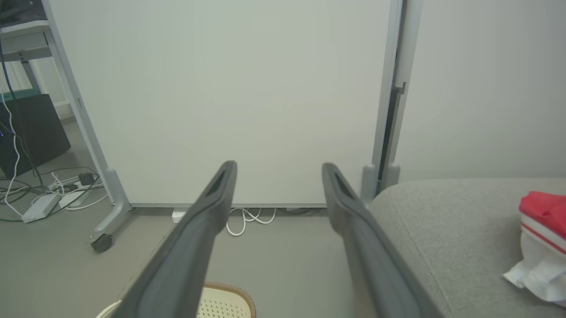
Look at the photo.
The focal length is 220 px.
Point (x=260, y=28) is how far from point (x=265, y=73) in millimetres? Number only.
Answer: 117
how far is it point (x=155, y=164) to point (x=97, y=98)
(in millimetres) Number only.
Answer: 278
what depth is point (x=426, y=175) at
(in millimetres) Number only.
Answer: 721
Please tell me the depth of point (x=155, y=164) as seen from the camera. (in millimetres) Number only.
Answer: 785
